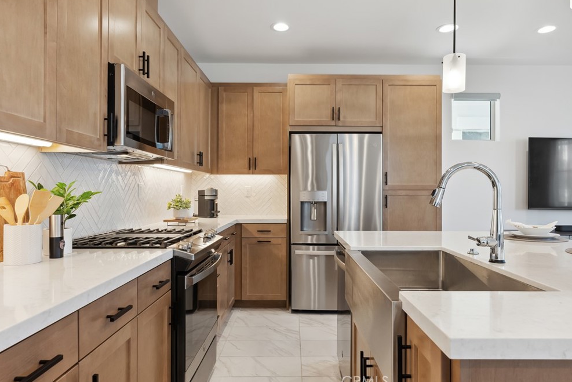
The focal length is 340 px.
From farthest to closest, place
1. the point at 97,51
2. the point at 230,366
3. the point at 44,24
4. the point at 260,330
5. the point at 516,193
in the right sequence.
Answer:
1. the point at 516,193
2. the point at 260,330
3. the point at 230,366
4. the point at 97,51
5. the point at 44,24

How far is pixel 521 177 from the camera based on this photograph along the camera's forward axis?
406cm

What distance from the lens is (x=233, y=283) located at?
11.2 feet

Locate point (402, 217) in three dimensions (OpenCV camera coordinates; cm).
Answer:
(120, 27, 353)

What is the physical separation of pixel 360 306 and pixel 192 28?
2.88 m

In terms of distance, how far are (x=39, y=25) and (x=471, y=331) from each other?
1.60 metres

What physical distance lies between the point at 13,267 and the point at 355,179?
279cm

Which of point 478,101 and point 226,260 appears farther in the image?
point 478,101

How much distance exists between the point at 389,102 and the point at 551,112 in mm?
2155

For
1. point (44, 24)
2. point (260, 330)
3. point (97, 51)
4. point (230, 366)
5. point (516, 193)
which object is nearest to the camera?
point (44, 24)

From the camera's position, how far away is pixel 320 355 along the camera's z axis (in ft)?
8.29

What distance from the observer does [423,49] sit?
3.61m

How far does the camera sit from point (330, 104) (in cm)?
351

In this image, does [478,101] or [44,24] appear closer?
[44,24]

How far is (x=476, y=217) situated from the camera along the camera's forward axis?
13.3ft

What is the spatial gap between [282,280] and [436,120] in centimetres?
230

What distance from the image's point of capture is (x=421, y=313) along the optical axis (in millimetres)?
728

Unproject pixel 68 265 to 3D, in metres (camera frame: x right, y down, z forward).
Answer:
(-0.82, 0.28, 1.27)

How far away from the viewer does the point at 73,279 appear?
1078 millimetres

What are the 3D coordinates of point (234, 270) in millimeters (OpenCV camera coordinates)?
(-531, 816, 3508)

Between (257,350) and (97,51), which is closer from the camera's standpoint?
(97,51)

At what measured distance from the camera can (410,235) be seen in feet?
7.04

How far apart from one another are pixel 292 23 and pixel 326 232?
1.97 m
